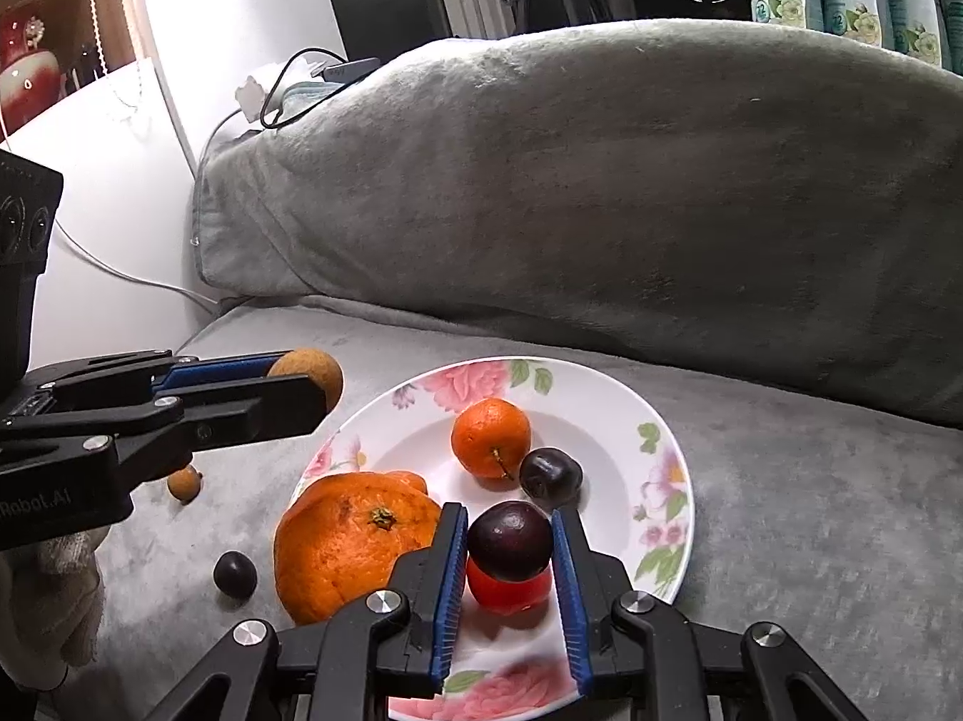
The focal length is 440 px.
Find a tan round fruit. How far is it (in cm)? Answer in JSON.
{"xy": [313, 364], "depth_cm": 13.0}
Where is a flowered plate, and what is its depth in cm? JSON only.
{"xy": [507, 672], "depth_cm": 13.0}
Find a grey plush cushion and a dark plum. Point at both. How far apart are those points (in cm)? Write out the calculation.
Grey plush cushion: pixel (761, 202), depth ≈ 16.4 cm
Dark plum: pixel (511, 537), depth ≈ 11.0 cm
Difference in the image plane ≈ 17.5 cm
Depth difference = 16.4 - 11.0 = 5.4 cm
Distance = √(difference in the image plane² + depth difference²) = √(17.5² + 5.4²) = 18.3 cm
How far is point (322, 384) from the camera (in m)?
0.127
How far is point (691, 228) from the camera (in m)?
0.192
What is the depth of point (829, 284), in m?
0.170
